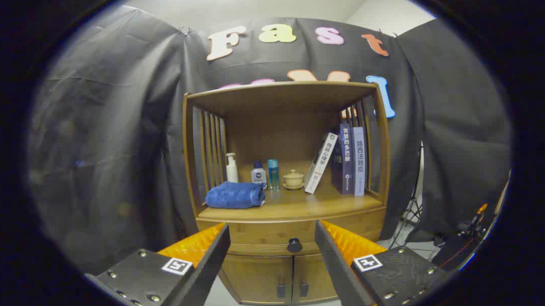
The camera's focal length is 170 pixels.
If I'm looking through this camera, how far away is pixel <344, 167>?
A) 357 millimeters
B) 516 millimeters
B

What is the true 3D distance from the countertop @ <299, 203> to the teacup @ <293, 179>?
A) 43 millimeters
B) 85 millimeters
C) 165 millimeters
C

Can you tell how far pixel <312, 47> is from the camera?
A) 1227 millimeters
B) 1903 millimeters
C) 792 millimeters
C

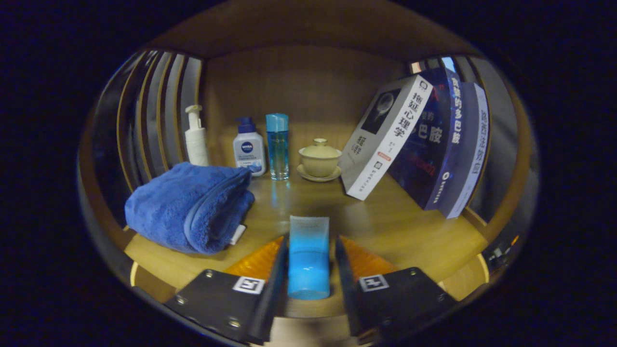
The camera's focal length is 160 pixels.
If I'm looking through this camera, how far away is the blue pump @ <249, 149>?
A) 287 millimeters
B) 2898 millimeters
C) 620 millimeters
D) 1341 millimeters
A

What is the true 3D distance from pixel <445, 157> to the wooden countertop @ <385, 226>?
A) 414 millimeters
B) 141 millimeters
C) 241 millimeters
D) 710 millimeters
B

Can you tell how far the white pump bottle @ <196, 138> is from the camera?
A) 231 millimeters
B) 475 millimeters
A

